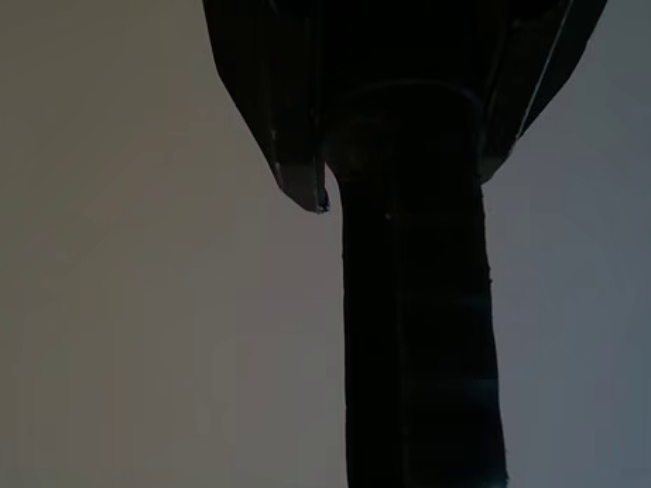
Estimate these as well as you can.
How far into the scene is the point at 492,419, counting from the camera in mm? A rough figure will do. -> 60mm
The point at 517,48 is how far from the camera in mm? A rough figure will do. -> 68mm
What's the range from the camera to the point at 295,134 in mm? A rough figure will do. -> 75mm
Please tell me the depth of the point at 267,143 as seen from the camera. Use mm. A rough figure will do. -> 78mm
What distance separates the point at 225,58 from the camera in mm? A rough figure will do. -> 72mm
